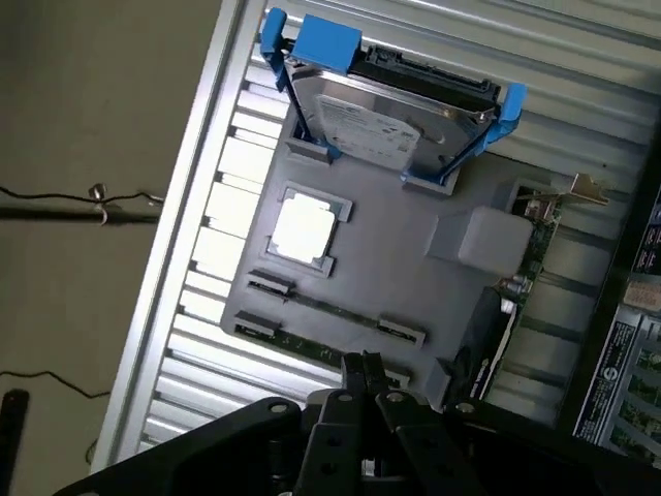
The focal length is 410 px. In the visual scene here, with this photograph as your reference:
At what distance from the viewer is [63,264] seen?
1.254 meters

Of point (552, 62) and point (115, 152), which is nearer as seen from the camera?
point (552, 62)

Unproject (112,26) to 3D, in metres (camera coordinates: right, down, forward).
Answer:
(-0.654, -0.681, 1.208)

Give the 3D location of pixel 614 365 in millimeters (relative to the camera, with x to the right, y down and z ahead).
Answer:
(218, 87, 309)

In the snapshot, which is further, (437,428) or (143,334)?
(143,334)

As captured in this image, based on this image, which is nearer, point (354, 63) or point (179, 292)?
point (354, 63)

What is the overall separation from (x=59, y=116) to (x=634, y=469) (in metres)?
1.528

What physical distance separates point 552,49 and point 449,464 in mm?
353

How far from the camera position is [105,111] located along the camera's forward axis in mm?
1215

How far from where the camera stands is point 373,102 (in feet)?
0.641

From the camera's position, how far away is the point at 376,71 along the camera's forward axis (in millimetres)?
179

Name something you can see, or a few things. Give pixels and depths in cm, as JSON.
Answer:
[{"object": "grey holder tray", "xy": [413, 280], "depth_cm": 32.8}, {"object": "square processor", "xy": [306, 226], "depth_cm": 31.9}]

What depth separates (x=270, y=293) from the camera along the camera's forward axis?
12.31 inches

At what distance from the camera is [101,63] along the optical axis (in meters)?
1.213

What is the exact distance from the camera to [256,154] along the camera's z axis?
341 mm

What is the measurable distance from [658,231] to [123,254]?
1.279 metres

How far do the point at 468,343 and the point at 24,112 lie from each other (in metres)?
1.506

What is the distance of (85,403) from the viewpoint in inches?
49.79
